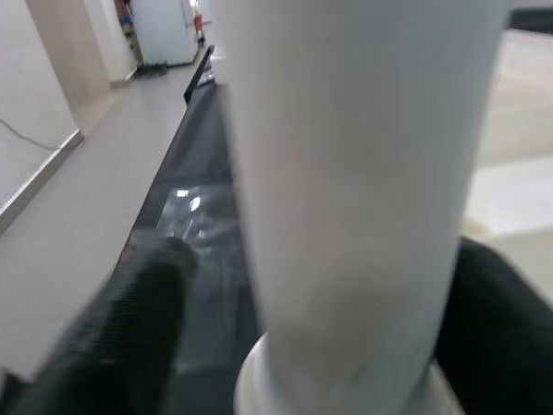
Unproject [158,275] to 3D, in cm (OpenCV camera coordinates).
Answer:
(-2.4, 1.4, 7.6)

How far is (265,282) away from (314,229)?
0.69 inches

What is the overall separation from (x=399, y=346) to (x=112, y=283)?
54 mm

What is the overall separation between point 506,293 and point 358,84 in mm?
44

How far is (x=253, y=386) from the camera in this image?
3.27 inches

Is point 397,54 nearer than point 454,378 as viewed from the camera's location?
Yes

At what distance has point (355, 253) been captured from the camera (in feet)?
0.19

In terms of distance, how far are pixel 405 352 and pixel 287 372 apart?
0.076 feet

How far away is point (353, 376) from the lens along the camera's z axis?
0.226ft

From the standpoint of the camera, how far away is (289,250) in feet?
0.20

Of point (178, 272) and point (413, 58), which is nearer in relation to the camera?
point (413, 58)

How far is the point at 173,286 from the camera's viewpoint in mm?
77

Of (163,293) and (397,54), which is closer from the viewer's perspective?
(397,54)

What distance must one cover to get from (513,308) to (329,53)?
51 mm

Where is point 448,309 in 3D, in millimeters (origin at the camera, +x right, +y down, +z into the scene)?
(33, 19, 72)

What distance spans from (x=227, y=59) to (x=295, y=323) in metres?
0.05

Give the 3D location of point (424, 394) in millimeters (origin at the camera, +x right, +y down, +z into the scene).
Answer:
(29, 37, 75)

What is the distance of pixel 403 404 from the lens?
0.245 feet

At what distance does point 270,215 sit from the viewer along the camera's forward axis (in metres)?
0.06

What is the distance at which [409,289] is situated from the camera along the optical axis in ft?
0.20

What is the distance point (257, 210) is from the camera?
0.06 meters
